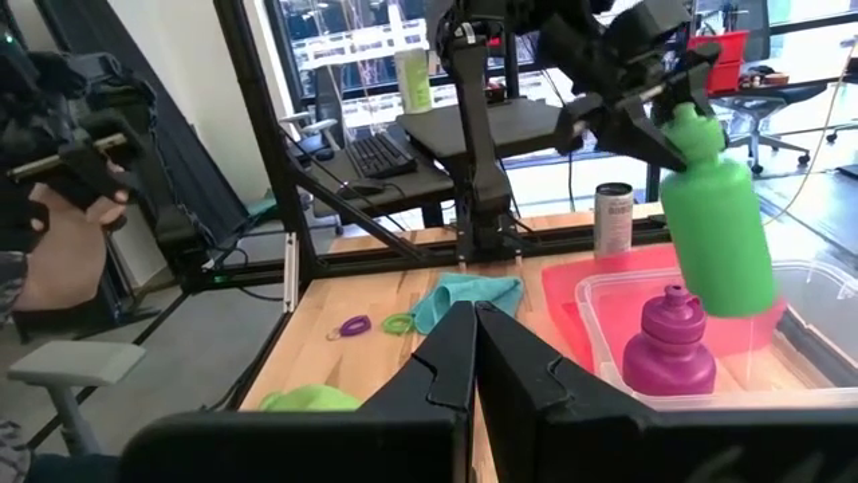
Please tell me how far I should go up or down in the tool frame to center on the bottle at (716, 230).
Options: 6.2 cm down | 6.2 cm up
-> 6.2 cm down
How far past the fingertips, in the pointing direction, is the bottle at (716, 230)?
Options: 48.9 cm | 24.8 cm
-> 24.8 cm
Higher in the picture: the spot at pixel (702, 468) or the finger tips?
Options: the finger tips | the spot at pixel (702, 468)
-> the finger tips
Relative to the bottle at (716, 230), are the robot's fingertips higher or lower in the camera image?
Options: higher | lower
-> lower
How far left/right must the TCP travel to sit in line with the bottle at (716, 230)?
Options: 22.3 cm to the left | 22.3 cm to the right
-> 22.3 cm to the right
